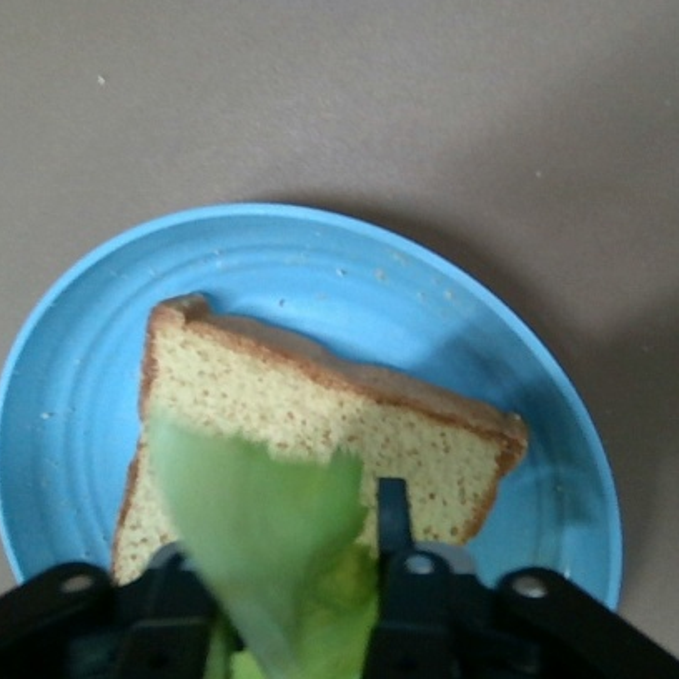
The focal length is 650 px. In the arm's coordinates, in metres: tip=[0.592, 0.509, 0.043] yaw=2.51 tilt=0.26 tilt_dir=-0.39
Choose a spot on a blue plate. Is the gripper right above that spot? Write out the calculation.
Blue plate: pixel (323, 275)
Spot straight below the gripper: (324, 516)
Error right in the picture ≈ -0.008 m
Error up in the picture ≈ 0.057 m
Picture right, in the arm's axes = (cos(yaw), sin(yaw)) = (cos(2.51), sin(2.51)) = (-0.807, 0.590)
Picture up, in the arm's axes = (-sin(yaw), cos(yaw)) = (-0.590, -0.807)
Move = error right * picture right + error up * picture up = -0.008 * (-0.807, 0.590) + 0.057 * (-0.590, -0.807) = (-0.027, -0.051) m
Target = tip + move = (0.592, 0.509) + (-0.027, -0.051) = (0.565, 0.458) m
Distance to move = sqrt((-0.027)^2 + (-0.051)^2) = 0.058 m
Lined up (within 0.02 m)? 0.058 >= 0.02, so no
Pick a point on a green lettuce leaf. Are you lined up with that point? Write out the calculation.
Green lettuce leaf: pixel (268, 528)
Spot straight below the gripper: (324, 516)
Error right in the picture ≈ -0.005 m
Error up in the picture ≈ 0.010 m
Picture right, in the arm's axes = (cos(yaw), sin(yaw)) = (cos(2.51), sin(2.51)) = (-0.807, 0.590)
Picture up, in the arm's axes = (-sin(yaw), cos(yaw)) = (-0.590, -0.807)
Move = error right * picture right + error up * picture up = -0.005 * (-0.807, 0.590) + 0.010 * (-0.590, -0.807) = (-0.002, -0.011) m
Target = tip + move = (0.592, 0.509) + (-0.002, -0.011) = (0.590, 0.498) m
Distance to move = sqrt((-0.002)^2 + (-0.011)^2) = 0.011 m
Lined up (within 0.02 m)? 0.011 < 0.02, so yes
